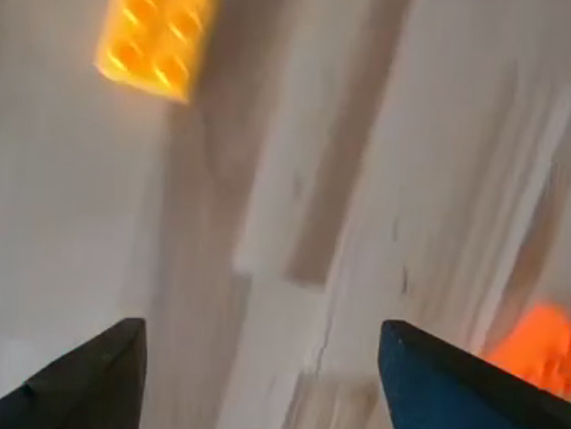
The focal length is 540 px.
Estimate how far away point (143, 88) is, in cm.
19.6
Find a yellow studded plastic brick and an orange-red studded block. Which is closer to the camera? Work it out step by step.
Yellow studded plastic brick: pixel (163, 5), depth ≈ 18.3 cm
Orange-red studded block: pixel (548, 353), depth ≈ 25.9 cm
Comparison: 18.3 < 25.9
Closer to the camera: yellow studded plastic brick
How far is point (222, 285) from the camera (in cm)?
23.3
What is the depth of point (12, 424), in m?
0.063
